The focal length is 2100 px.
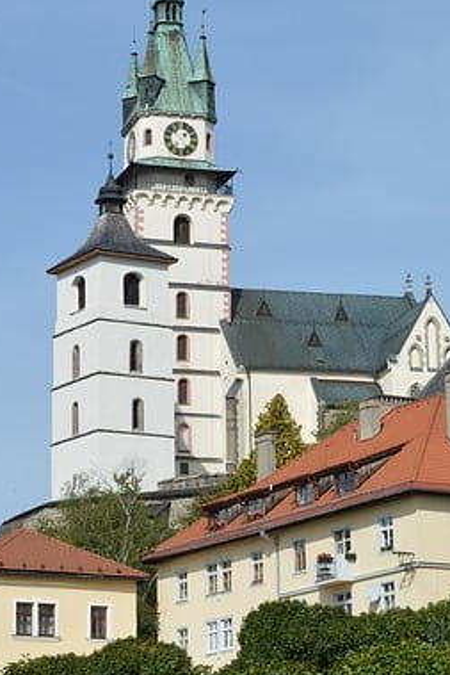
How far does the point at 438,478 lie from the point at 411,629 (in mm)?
11803

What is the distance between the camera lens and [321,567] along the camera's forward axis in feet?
240

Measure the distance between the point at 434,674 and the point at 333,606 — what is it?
33034mm

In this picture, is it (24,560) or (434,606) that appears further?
(24,560)

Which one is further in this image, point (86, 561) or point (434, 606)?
point (86, 561)

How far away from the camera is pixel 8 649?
74.9 meters

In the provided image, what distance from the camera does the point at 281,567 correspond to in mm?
75840

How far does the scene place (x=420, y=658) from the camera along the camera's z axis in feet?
121

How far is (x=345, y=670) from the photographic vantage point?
3795cm

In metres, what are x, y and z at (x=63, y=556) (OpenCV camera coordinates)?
(-5.97, 8.08, 77.76)

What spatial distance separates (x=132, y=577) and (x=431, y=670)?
42.1 metres

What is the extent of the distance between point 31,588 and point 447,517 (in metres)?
16.1

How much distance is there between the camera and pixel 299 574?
74.8 meters

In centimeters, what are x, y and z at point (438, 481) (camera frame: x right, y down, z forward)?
(703, 475, 6899)

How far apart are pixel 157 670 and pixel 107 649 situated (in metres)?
21.4

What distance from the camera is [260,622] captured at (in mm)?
64620

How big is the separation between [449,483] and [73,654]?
13471 mm

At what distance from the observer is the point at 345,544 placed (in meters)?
72.6

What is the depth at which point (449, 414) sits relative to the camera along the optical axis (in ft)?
238

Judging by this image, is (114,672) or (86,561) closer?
(114,672)

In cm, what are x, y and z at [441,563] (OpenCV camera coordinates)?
(709, 739, 6848)
